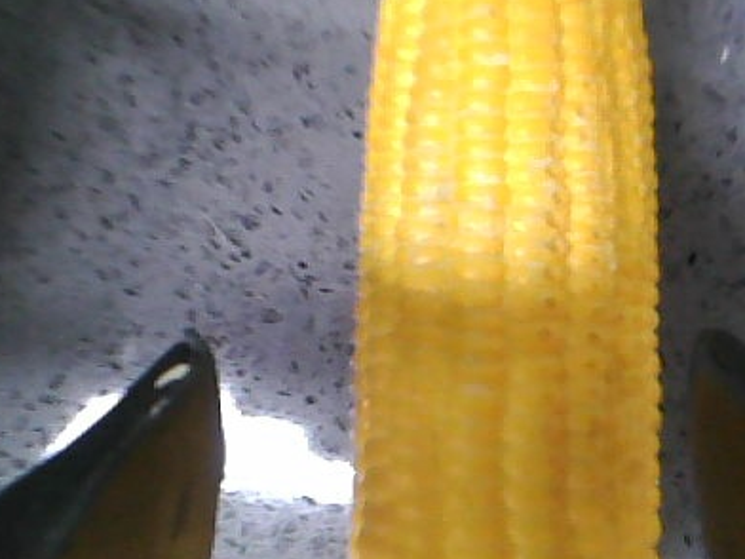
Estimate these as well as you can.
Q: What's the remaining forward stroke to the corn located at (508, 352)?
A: 17 mm
